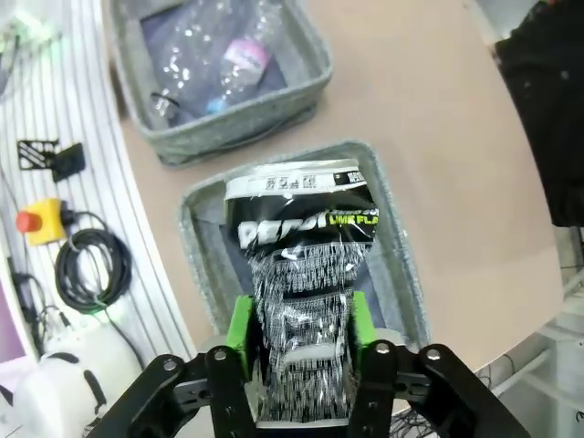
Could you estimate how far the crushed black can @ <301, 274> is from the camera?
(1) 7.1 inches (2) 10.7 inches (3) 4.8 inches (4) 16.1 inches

3

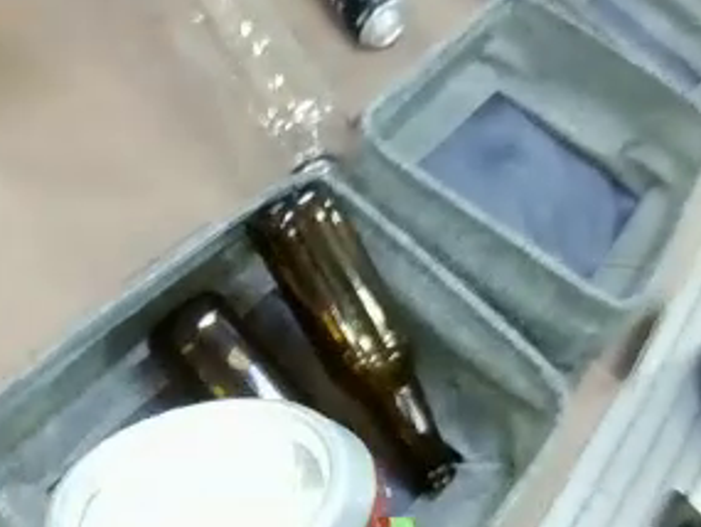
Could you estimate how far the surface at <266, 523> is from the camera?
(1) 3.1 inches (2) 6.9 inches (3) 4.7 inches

3

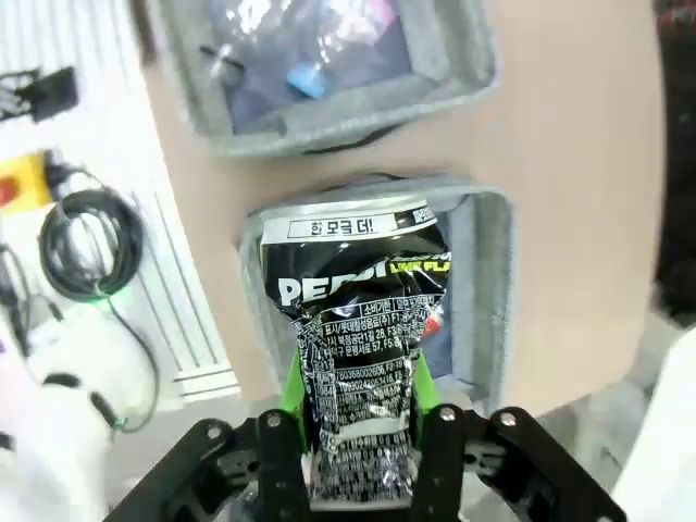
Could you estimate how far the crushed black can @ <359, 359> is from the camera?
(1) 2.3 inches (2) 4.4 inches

2

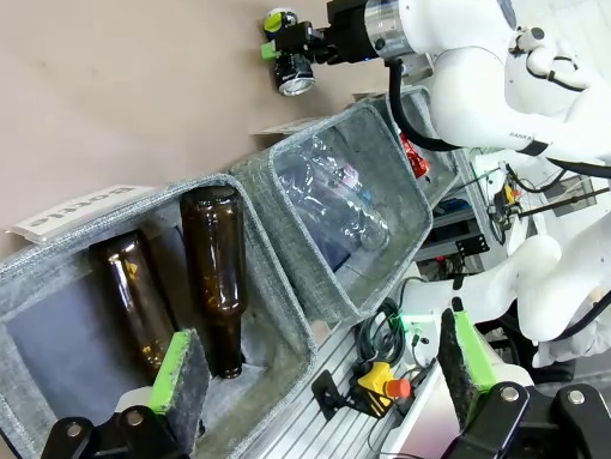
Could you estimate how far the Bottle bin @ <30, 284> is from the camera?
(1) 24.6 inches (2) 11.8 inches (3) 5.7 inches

2

